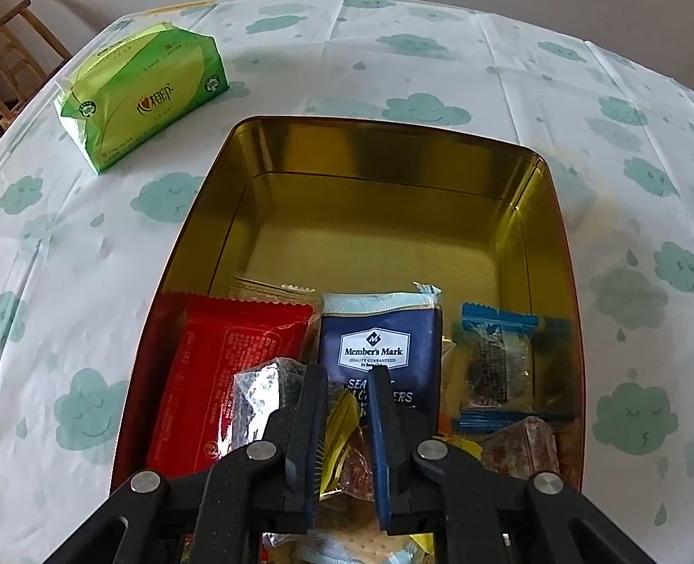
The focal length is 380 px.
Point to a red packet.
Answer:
(220, 355)

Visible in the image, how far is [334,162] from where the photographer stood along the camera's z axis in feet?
0.71

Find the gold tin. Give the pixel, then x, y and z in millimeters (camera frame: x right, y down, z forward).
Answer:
(547, 207), at (103, -38, 173)

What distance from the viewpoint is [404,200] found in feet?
0.74

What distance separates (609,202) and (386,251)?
0.18 meters

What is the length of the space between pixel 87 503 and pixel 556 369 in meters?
0.24

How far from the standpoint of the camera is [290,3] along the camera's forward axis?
1.257ft

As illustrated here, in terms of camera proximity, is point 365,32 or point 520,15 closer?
point 365,32

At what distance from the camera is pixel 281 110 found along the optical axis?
0.888ft

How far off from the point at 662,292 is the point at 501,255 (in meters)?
0.13

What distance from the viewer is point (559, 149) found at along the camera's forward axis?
0.836ft

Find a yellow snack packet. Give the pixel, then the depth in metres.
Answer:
(339,426), 0.114 metres

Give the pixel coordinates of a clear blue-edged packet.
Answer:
[499,361]

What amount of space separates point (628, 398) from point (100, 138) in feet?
1.27

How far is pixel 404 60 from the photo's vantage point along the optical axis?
1.010 ft

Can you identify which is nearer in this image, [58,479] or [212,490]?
[212,490]

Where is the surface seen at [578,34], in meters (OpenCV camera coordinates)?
(0.706, -0.754, 0.814)

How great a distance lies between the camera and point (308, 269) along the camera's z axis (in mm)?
204

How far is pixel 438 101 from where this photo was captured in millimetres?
277

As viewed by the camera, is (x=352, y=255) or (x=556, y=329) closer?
(x=556, y=329)

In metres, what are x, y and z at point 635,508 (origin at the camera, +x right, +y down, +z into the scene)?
(0.159, 0.126, 0.136)

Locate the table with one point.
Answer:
(41, 243)
